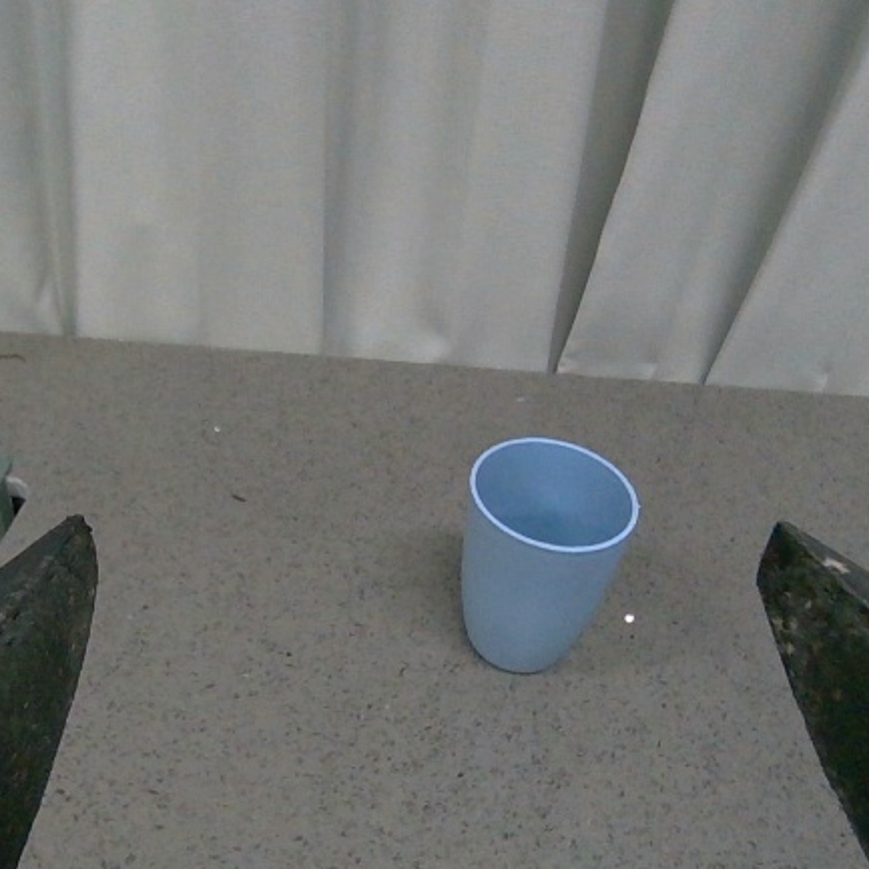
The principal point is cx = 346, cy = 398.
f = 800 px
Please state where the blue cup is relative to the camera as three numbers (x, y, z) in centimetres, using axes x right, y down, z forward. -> (8.6, 6.3, 33.8)
